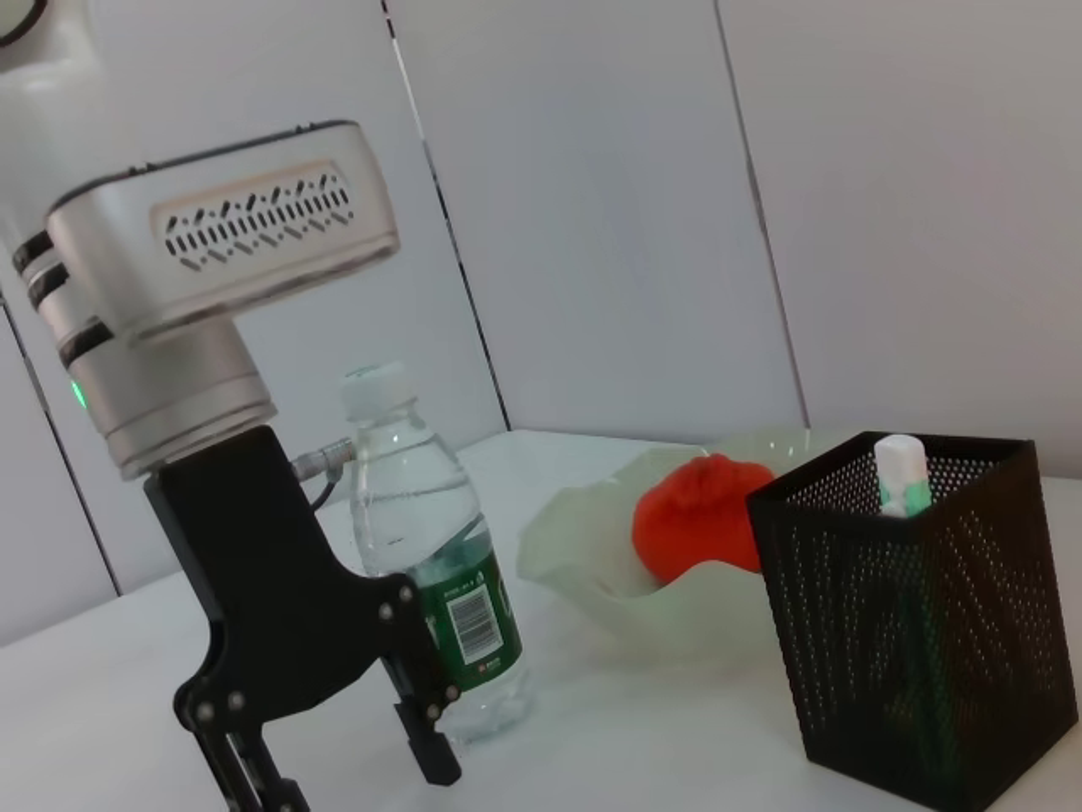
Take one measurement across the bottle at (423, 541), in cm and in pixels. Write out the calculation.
Physical span: about 17.8 cm
Edges: (368, 367), (485, 736)
Span in the image = sqrt((485 - 368)^2 + (736 - 367)^2) = 387 px
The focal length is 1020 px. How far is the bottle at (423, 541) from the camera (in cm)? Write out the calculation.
Distance from the camera = focal length * physical span / span in the image = 1020 * 17.8 / 387 = 46.9 cm
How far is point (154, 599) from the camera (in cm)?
83.0
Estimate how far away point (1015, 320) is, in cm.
58.8
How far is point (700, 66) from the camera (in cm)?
71.7
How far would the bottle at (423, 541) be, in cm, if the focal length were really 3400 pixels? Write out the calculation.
Distance from the camera = focal length * physical span / span in the image = 3400 * 17.8 / 387 = 156.4 cm
